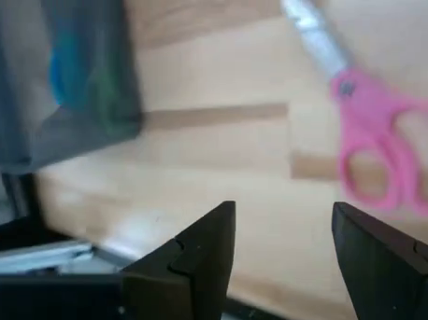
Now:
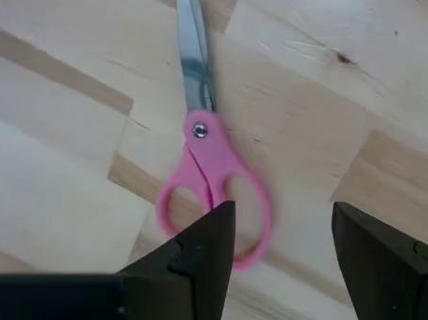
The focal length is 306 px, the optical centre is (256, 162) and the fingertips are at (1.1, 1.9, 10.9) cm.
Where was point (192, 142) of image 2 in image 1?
[345, 103]
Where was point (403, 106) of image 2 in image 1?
out of view
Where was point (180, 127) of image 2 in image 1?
[330, 100]
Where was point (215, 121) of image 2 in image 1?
[357, 75]
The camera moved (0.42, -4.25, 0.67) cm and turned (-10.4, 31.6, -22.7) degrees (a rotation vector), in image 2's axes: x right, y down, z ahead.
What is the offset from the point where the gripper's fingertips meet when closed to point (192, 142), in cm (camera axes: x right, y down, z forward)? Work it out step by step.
Match in image 1: (345, 103)
Lens distortion: small
With the camera's turn undone = (345, 103) rotated by (10.4, -31.6, 22.7) degrees = (204, 52)
Parallax in y = 52 - 142 = -90 px
Pixels from centre = 52 - 162 = -110 px
Depth = (focal length * move down - pixels from centre * move ahead) / parallax = (306 * (-4.25) - (-110) * 0.67) / (-90) = (-1300.5 - (-73.7)) / (-90) = -1226.8 / (-90) = 13.6 cm
Right of the camera = (x - centre x) * depth / focal length = (192 - 256) * 13.6 / 306 = -2.8 cm
Down from the camera = (y - centre y) * depth / focal length = (142 - 162) * 13.6 / 306 = -0.9 cm
From the fingertips = (right, down, depth) - fingertips = (-2.8, -0.9, 13.6) - (1.1, 1.9, 10.9) = (-3.9, -2.8, 2.7) cm
Is that point where the fingertips would close? no
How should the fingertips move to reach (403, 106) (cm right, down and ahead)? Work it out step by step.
Match in image 1: out of view, so can't triangulate
Estimated depth ≈ 12.3 cm
Right of the camera = (x - centre x) * depth / focal length = (403 - 256) * 12.3 / 306 = 5.9 cm
Down from the camera = (y - centre y) * depth / focal length = (106 - 162) * 12.3 / 306 = -2.3 cm
From the fingertips = (right, down, depth) - fingertips = (5.9, -2.3, 12.3) - (1.1, 1.9, 10.9) = (4.8, -4.2, 1.4) cm
Is that point where the fingertips would close? no
